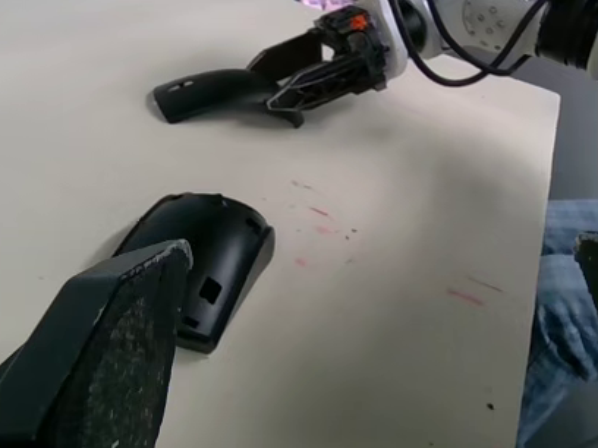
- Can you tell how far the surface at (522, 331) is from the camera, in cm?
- About 30 cm.
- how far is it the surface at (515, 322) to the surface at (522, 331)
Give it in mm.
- About 7 mm.
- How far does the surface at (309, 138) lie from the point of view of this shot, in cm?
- About 44 cm.
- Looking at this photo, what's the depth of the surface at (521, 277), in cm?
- About 34 cm.
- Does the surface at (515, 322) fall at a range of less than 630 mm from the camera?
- Yes.
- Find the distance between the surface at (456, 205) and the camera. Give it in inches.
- About 15 in.
